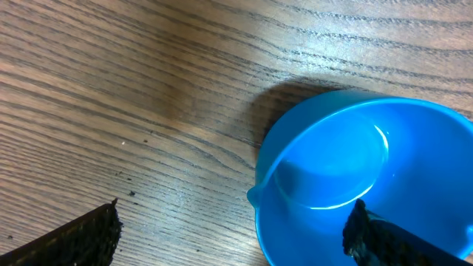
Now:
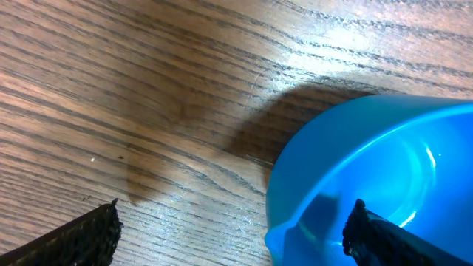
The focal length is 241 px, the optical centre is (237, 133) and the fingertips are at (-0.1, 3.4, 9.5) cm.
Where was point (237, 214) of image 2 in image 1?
[237, 186]
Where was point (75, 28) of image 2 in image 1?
[112, 42]
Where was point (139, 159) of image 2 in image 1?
[159, 142]
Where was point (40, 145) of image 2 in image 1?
[83, 132]
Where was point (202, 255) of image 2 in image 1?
[209, 219]
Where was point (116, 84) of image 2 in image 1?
[142, 84]
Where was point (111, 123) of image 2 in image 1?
[138, 115]
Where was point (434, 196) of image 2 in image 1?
[388, 170]
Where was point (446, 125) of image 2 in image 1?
[395, 114]
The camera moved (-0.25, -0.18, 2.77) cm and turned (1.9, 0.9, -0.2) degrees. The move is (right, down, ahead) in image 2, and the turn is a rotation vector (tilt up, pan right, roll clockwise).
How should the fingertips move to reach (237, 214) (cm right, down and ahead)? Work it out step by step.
In image 1: (237, 186)
Lens distortion: small
Without the rotation = (237, 186) rotated by (-1.9, -0.9, 0.2) degrees = (233, 194)
Shift in y = 194 - 214 = -20 px
Pixels from centre = 194 - 133 = 61 px
Depth = (focal length × move down - pixels from centre × move ahead) / shift = (241 × (-0.18) - 61 × 2.77) / (-20) = (-43.38 - 168.97) / (-20) = -212.35 / (-20) = 10.6 cm
Right of the camera = (x - centre x) × depth / focal length = (237 - 237) × 10.6 / 241 = 0.0 cm
Down from the camera = (y - centre y) × depth / focal length = (214 - 133) × 10.6 / 241 = 3.6 cm
Offset = (right, down, depth) - fingertips = (0.0, 3.6, 10.6) - (-0.1, 3.4, 9.5) = (0.1, 0.2, 1.1) cm
Is that point where the fingertips would close? maybe
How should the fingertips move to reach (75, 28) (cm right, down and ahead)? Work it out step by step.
In image 1: (112, 42)
Lens distortion: small
Without the rotation = (112, 42) rotated by (-1.9, -0.9, 0.2) degrees = (109, 50)
Shift in x = 109 - 75 = 34 px
Pixels from centre = 109 - 237 = -128 px
Depth = (focal length × move right - pixels from centre × move ahead) / shift = (241 × (-0.25) - (-128) × 2.77) / 34 = (-60.25 - (-354.56)) / 34 = 294.31 / 34 = 8.7 cm
Right of the camera = (x - centre x) × depth / focal length = (75 - 237) × 8.7 / 241 = -5.8 cm
Down from the camera = (y - centre y) × depth / focal length = (28 - 133) × 8.7 / 241 = -3.8 cm
Offset = (right, down, depth) - fingertips = (-5.8, -3.8, 8.7) - (-0.1, 3.4, 9.5) = (-5.7, -7.2, -0.8) cm
Is that point where the fingertips would close? no
